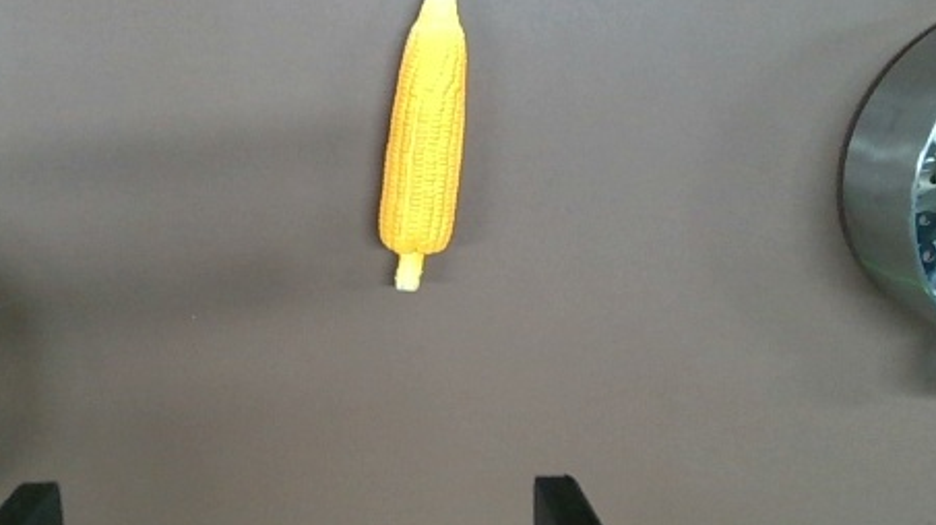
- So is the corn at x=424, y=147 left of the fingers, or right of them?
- right
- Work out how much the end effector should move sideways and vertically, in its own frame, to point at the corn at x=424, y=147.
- right by 6.0 centimetres / up by 5.0 centimetres
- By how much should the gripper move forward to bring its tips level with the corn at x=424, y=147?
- 36.6 centimetres
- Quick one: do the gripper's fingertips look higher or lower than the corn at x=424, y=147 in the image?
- lower
